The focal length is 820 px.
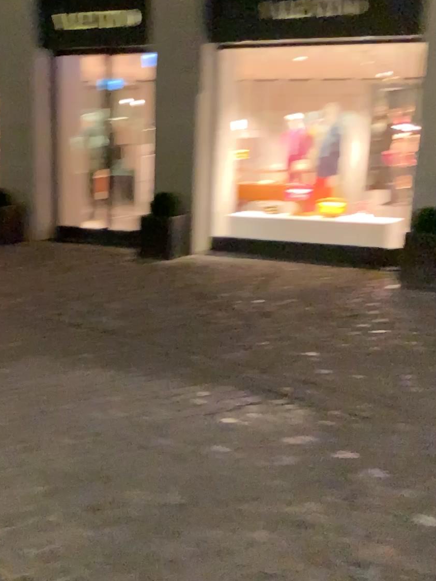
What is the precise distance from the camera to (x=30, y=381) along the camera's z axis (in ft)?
14.6

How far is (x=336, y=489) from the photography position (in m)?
3.19

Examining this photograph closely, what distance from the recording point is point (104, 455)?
3.42m

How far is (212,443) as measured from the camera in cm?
364

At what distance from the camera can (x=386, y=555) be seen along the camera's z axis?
2.67 meters

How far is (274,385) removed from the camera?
15.1ft

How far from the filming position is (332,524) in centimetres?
288

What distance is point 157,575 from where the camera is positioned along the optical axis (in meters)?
2.46

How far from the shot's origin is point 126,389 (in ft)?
14.5
